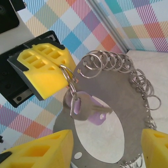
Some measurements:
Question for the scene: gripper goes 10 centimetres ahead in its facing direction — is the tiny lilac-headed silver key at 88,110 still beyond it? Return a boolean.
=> false
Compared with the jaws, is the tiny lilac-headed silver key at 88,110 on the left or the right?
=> left
